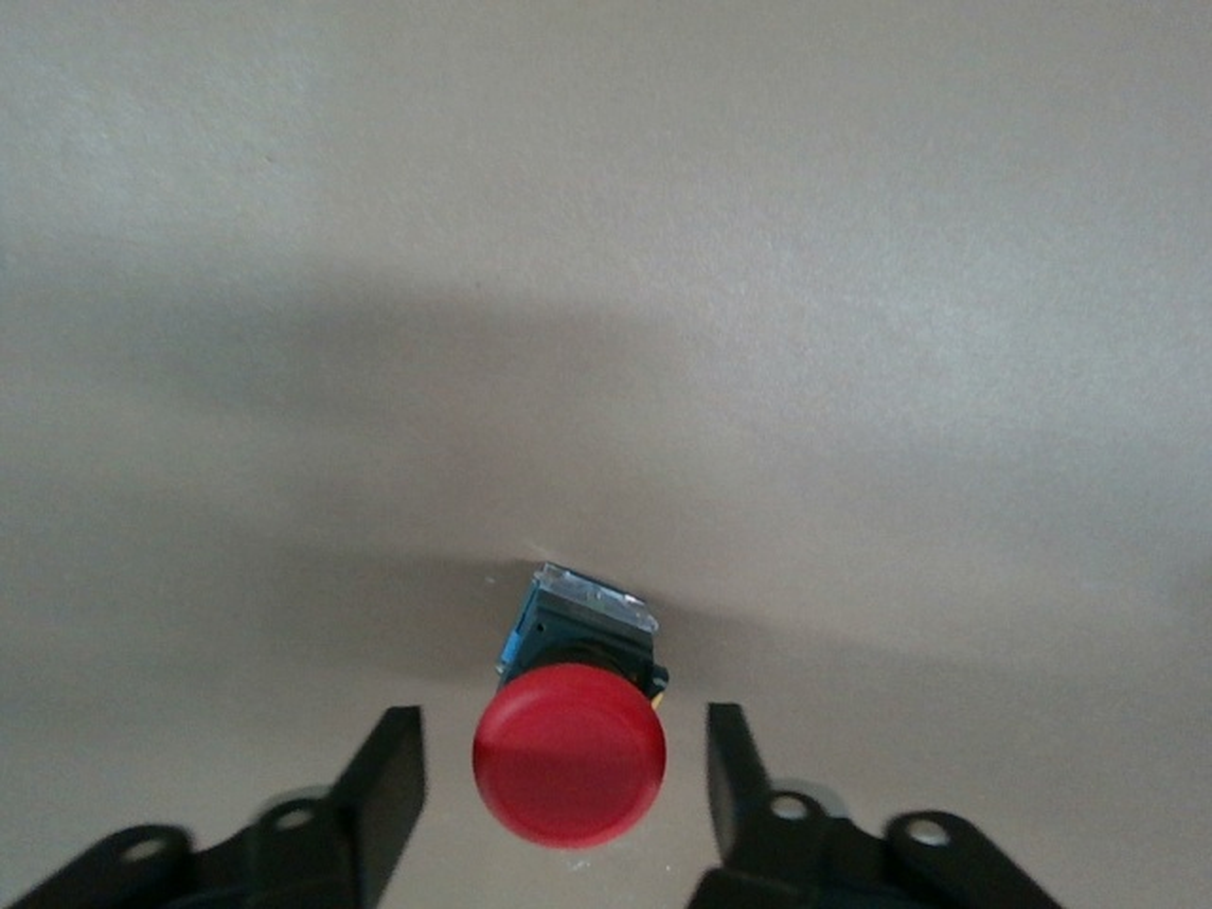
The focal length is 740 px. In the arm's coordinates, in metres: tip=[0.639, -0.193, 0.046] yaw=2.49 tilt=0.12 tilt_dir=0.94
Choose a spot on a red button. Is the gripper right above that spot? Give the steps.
Red button: at (569, 754)
Where the gripper would land: (565, 740)
Gap right in the image ~ 0.001 m
Gap up in the image ~ 0.002 m
Image right, in the arm's axes = (cos(yaw), sin(yaw)) = (cos(2.49), sin(2.49)) = (-0.795, 0.606)
Image up, in the arm's axes = (-sin(yaw), cos(yaw)) = (-0.606, -0.795)
Move = gap right * image right + gap up * image up = 0.001 * (-0.795, 0.606) + 0.002 * (-0.606, -0.795) = (-0.002, -0.001) m
New position = tip + move = (0.639, -0.193) + (-0.002, -0.001) = (0.637, -0.194) m
Length of the move = sqrt((-0.002)**2 + (-0.001)**2) = 0.002 m
Lined up (within 0.02 m)? 0.002 < 0.02, so yes
